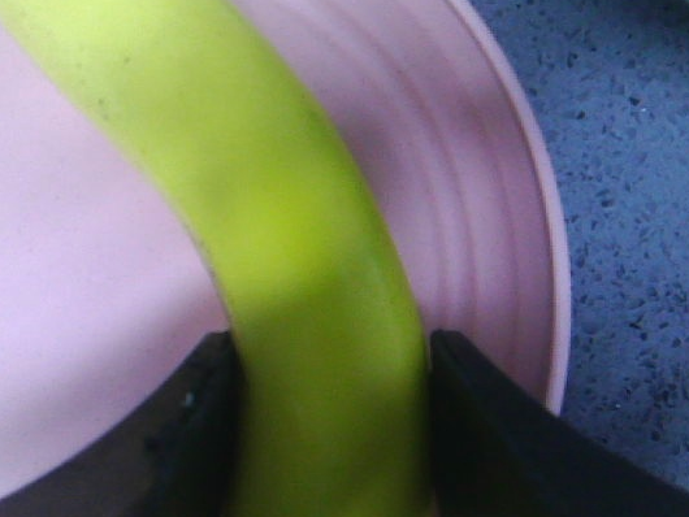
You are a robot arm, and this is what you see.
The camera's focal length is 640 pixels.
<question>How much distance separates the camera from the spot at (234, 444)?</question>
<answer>about 10.7 cm</answer>
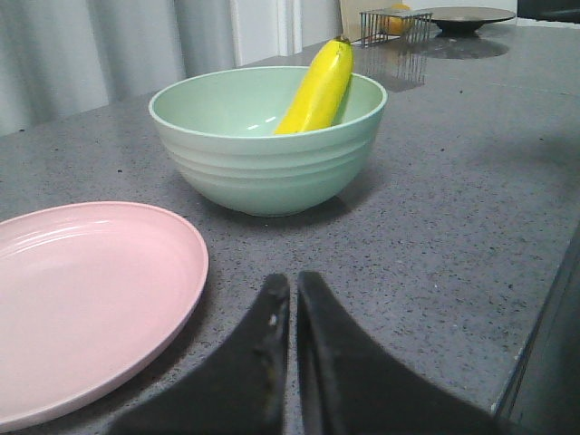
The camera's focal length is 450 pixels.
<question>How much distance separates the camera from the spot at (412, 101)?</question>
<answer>about 65.9 cm</answer>
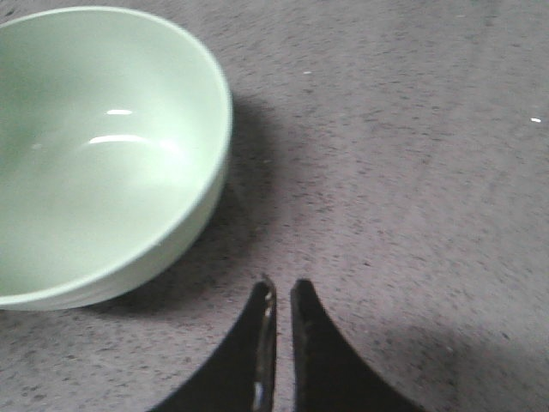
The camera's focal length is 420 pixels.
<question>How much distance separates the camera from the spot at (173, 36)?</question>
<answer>about 26.8 cm</answer>
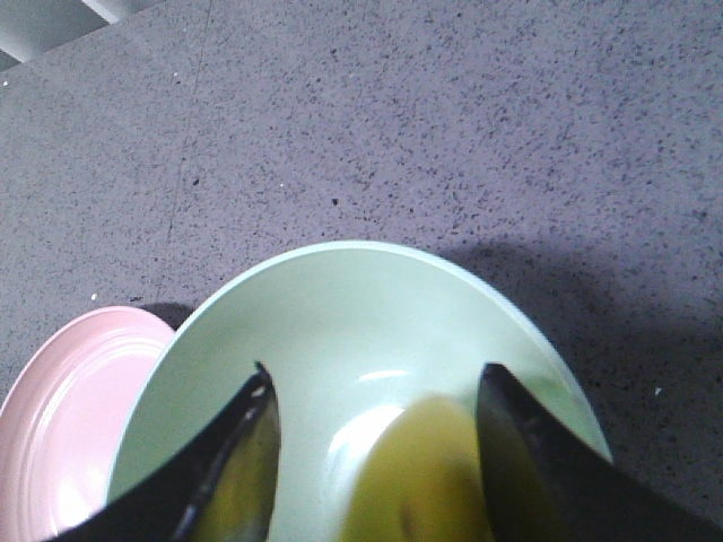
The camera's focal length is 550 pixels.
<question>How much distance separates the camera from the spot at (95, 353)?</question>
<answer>about 39.5 cm</answer>
